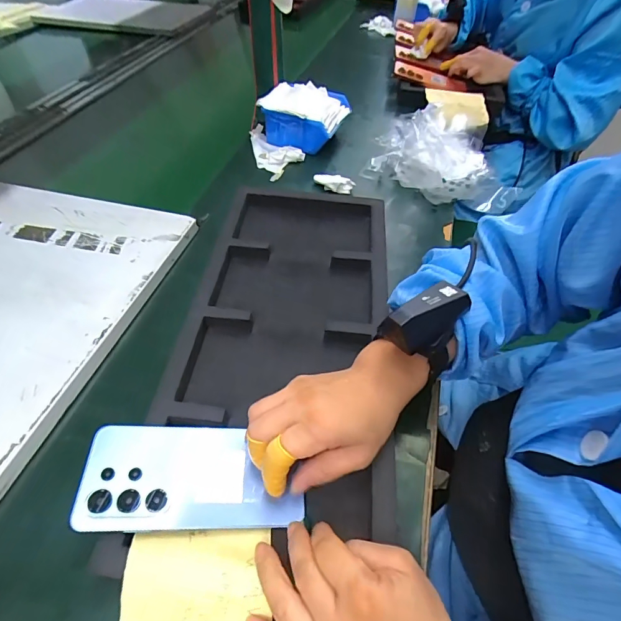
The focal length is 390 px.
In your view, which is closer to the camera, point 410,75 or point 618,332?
point 618,332

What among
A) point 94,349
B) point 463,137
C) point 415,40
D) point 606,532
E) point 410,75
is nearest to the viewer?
point 606,532

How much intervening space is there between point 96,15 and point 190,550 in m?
1.47

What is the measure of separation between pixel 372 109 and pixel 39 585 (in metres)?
0.92

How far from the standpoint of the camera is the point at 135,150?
1.20 metres

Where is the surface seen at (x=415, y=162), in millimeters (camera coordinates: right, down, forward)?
(176, -248, 646)

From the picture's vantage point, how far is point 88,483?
0.953 ft

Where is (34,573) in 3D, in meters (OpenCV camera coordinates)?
(-0.209, 0.199, 0.292)

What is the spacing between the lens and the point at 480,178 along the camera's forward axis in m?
0.63

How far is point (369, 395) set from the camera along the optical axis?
0.30m

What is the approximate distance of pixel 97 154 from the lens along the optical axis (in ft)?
3.73

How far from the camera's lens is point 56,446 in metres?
0.36

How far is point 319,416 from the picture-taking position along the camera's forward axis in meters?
0.28

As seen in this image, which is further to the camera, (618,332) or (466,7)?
(466,7)

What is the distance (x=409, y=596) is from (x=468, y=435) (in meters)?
0.21

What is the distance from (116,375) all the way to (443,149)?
57.1 centimetres

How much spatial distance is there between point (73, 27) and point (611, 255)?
150.7cm

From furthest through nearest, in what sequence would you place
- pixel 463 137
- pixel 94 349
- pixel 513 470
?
1. pixel 463 137
2. pixel 94 349
3. pixel 513 470

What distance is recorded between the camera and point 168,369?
392mm

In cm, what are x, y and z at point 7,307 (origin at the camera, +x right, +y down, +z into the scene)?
(-34.3, -0.3, 43.6)

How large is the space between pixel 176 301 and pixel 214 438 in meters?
0.20

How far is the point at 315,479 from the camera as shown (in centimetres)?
29.5
